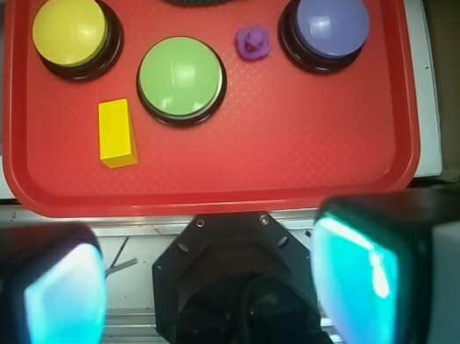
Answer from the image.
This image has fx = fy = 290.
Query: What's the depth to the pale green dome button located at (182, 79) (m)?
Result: 0.257 metres
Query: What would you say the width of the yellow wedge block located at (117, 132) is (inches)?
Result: 1.3 inches
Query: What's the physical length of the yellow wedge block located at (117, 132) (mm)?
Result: 62 millimetres
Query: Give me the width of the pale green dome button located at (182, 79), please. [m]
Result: 0.080 metres
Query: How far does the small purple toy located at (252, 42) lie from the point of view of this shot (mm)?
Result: 265 millimetres
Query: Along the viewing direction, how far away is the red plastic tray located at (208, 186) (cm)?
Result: 27.9 centimetres
